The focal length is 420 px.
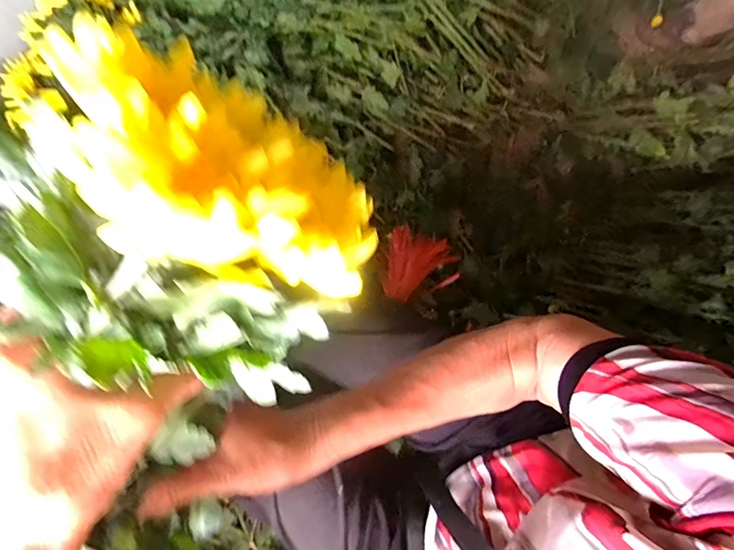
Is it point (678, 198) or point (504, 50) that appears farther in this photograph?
point (504, 50)

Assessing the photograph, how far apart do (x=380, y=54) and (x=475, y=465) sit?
32.36 inches

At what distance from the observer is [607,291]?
772 mm

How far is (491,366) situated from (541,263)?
1.960 feet

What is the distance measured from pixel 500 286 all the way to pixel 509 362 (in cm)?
53.1

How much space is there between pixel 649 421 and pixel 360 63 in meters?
0.874

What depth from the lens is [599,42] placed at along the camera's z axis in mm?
949

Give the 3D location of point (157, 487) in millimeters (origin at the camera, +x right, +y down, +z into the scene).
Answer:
(-122, 124, 245)

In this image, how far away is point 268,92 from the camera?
0.862 m

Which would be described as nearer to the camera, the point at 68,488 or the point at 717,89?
the point at 68,488

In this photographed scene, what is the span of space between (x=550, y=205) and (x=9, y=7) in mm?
1219

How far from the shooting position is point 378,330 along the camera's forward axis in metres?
0.461

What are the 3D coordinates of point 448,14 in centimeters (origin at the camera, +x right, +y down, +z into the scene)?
(16.8, -53.4, 86.0)

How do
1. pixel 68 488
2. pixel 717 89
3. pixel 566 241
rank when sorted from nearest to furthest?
pixel 68 488
pixel 717 89
pixel 566 241

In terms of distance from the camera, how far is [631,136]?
84.3 cm

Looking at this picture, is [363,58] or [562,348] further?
[363,58]

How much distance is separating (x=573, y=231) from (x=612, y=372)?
659mm

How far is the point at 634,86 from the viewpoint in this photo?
2.939 feet

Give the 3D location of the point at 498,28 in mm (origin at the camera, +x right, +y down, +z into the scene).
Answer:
(287, -540, 920)

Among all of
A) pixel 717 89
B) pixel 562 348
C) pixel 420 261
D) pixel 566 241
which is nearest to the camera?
pixel 562 348

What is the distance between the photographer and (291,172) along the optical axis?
159 mm

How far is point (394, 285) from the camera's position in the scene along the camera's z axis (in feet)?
1.813

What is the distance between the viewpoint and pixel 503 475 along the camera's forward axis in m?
0.402
